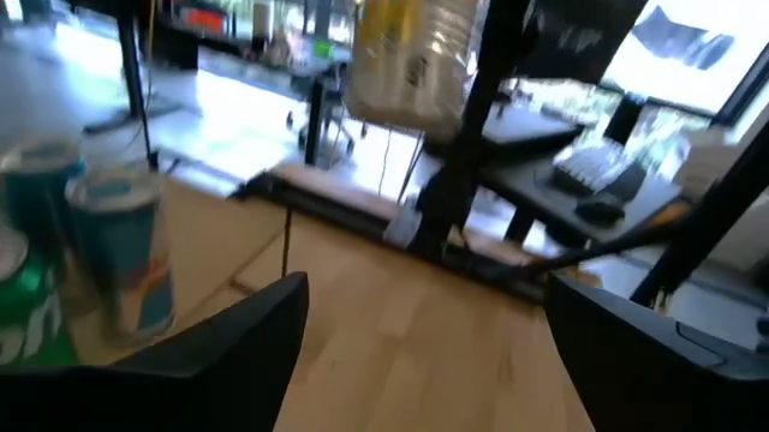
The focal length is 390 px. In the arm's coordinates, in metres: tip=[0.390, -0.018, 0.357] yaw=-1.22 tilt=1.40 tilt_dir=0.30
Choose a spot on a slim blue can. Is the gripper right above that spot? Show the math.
Slim blue can: pixel (113, 197)
Going straight down, the gripper lands: below the picture
Offset right in the picture ≈ -0.169 m
Offset up in the picture ≈ 0.133 m
Picture right, in the arm's axes = (cos(yaw), sin(yaw)) = (cos(-1.22), sin(-1.22)) = (0.344, -0.939)
Picture up, in the arm's axes = (-sin(yaw), cos(yaw)) = (0.939, 0.344)
Move = offset right × picture right + offset up × picture up = -0.169 × (0.344, -0.939) + 0.133 × (0.939, 0.344) = (0.067, 0.204) m
Target = tip + move = (0.390, -0.018) + (0.067, 0.204) = (0.457, 0.186) m
Distance to move = √(0.067² + 0.204²) = 0.215 m
Lined up (within 0.02 m)? 0.215 ≥ 0.02, so no
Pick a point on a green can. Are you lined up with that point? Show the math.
Green can: pixel (36, 343)
Going straight down, the gripper lands: below the picture
Offset right in the picture ≈ -0.176 m
Offset up in the picture ≈ 0.064 m
Picture right, in the arm's axes = (cos(yaw), sin(yaw)) = (cos(-1.22), sin(-1.22)) = (0.344, -0.939)
Picture up, in the arm's axes = (-sin(yaw), cos(yaw)) = (0.939, 0.344)
Move = offset right × picture right + offset up × picture up = -0.176 × (0.344, -0.939) + 0.064 × (0.939, 0.344) = (0.000, 0.187) m
Target = tip + move = (0.390, -0.018) + (0.000, 0.187) = (0.390, 0.169) m
Distance to move = √(0.000² + 0.187²) = 0.187 m
Lined up (within 0.02 m)? 0.187 ≥ 0.02, so no
